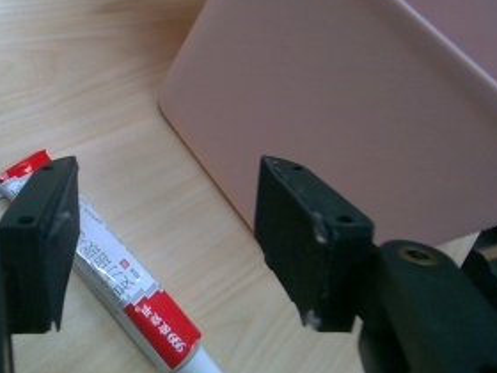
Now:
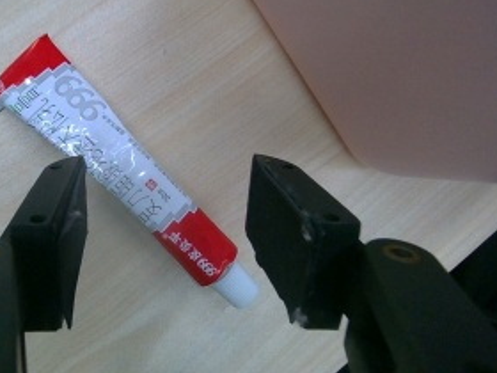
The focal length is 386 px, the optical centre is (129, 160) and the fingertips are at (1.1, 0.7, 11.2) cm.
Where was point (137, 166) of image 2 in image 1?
[112, 248]
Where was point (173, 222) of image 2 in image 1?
[144, 297]
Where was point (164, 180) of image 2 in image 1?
[135, 262]
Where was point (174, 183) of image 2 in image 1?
[143, 266]
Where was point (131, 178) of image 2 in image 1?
[108, 256]
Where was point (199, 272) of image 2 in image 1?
[169, 349]
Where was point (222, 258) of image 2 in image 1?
[189, 336]
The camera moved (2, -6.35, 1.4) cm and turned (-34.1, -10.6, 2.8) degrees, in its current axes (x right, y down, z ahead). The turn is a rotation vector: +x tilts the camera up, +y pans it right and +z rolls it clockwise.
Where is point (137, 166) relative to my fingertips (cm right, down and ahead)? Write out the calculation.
Same point in image 1: (112, 248)
Lens distortion: small
Without the rotation = (112, 248) rotated by (34.1, 10.6, -2.8) degrees = (185, 8)
Disparity in y = 8 - 166 = -158 px
Pixels from centre = 8 - 160 = -152 px
Depth = (focal length · move down - pixels from centre · move ahead) / disparity = (386 · (-6.35) - (-152) · 1.4) / (-158) = (-2451.1 - (-212.8)) / (-158) = -2238.3 / (-158) = 14.2 cm
Right of the camera = (x - centre x) · depth / focal length = (137 - 129) · 14.2 / 386 = 0.3 cm
Down from the camera = (y - centre y) · depth / focal length = (166 - 160) · 14.2 / 386 = 0.2 cm
From the fingertips = (right, down, depth) - fingertips = (0.3, 0.2, 14.2) - (1.1, 0.7, 11.2) = (-0.8, -0.5, 3.0) cm
Between the fingers? no
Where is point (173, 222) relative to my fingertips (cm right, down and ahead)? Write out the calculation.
Same point in image 1: (144, 297)
Lens distortion: small
Without the rotation = (144, 297) rotated by (34.1, 10.6, -2.8) degrees = (219, 57)
Disparity in y = 57 - 222 = -165 px
Pixels from centre = 57 - 160 = -103 px
Depth = (focal length · move down - pixels from centre · move ahead) / disparity = (386 · (-6.35) - (-103) · 1.4) / (-165) = (-2451.1 - (-144.2)) / (-165) = -2306.9 / (-165) = 14.0 cm
Right of the camera = (x - centre x) · depth / focal length = (173 - 129) · 14.0 / 386 = 1.6 cm
Down from the camera = (y - centre y) · depth / focal length = (222 - 160) · 14.0 / 386 = 2.2 cm
From the fingertips = (right, down, depth) - fingertips = (1.6, 2.2, 14.0) - (1.1, 0.7, 11.2) = (0.5, 1.5, 2.8) cm
Between the fingers? no
